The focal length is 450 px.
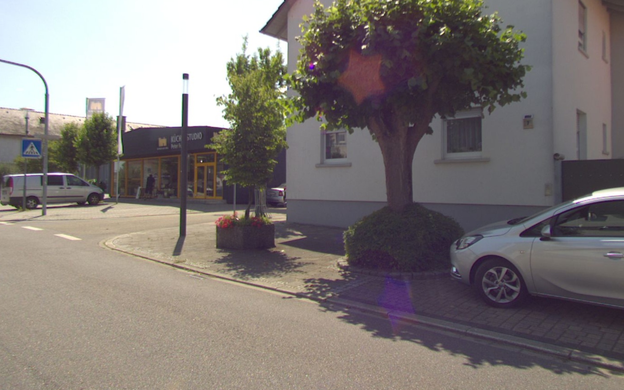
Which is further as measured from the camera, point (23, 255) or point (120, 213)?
point (120, 213)

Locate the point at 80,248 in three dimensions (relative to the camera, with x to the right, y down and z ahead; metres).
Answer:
(-5.68, 1.27, 11.44)

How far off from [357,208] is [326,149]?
7.28 ft

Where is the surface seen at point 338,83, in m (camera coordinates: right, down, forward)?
(0.49, -1.96, 8.13)

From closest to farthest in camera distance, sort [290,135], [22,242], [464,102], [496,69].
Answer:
[496,69], [464,102], [22,242], [290,135]

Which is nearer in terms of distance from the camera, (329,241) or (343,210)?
(329,241)

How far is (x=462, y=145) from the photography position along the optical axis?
444 inches

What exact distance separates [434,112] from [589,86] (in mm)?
6861

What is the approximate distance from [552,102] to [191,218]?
47.3 feet

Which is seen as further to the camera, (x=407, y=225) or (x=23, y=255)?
(x=23, y=255)

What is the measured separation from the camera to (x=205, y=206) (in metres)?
25.6

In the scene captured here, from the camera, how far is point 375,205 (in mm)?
12668

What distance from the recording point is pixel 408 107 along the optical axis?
7574mm

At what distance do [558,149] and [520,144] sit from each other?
0.77 meters

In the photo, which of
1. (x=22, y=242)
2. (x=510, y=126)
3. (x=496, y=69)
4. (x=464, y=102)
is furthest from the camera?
(x=22, y=242)

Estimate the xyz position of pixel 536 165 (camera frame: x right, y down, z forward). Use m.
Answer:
(4.89, -0.62, 9.70)

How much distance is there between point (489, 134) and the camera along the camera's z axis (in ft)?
34.0

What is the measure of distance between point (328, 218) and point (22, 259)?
778 centimetres

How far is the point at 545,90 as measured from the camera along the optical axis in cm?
950

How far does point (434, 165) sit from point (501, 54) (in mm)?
4648

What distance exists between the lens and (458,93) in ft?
26.2

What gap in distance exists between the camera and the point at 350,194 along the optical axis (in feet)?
43.5

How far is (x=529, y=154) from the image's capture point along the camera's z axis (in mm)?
9788
